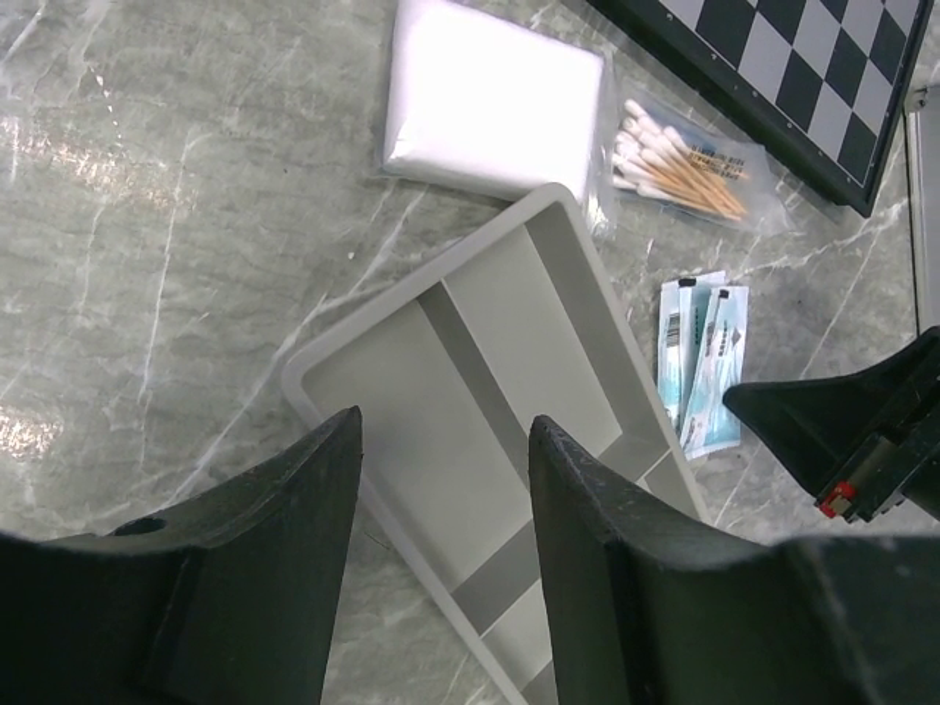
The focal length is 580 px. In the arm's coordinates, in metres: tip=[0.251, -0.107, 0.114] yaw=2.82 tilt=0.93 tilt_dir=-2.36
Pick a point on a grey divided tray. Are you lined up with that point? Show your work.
Grey divided tray: pixel (507, 331)
Going straight down, the gripper lands at: (327, 379)
Error right in the picture ≈ 0.087 m
Error up in the picture ≈ 0.020 m
Picture right, in the arm's axes = (cos(yaw), sin(yaw)) = (cos(2.82), sin(2.82)) = (-0.949, 0.316)
Picture up, in the arm's axes = (-sin(yaw), cos(yaw)) = (-0.316, -0.949)
Move = error right × picture right + error up × picture up = 0.087 × (-0.949, 0.316) + 0.020 × (-0.316, -0.949) = (-0.089, 0.009) m
New position = tip + move = (0.251, -0.107) + (-0.089, 0.009) = (0.162, -0.098) m
Distance to move = √((-0.089)² + 0.009²) = 0.089 m
Lined up (within 0.02 m)? 0.089 ≥ 0.02, so no
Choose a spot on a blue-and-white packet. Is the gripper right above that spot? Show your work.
Blue-and-white packet: pixel (710, 426)
Going straight down, the gripper lands at: (327, 379)
Error right in the picture ≈ 0.230 m
Error up in the picture ≈ -0.038 m
Picture right, in the arm's axes = (cos(yaw), sin(yaw)) = (cos(2.82), sin(2.82)) = (-0.949, 0.316)
Picture up, in the arm's axes = (-sin(yaw), cos(yaw)) = (-0.316, -0.949)
Move = error right × picture right + error up × picture up = 0.230 × (-0.949, 0.316) + (-0.038) × (-0.316, -0.949) = (-0.206, 0.109) m
New position = tip + move = (0.251, -0.107) + (-0.206, 0.109) = (0.045, 0.002) m
Distance to move = √((-0.206)² + 0.109²) = 0.233 m
Lined up (within 0.02 m)? 0.233 ≥ 0.02, so no
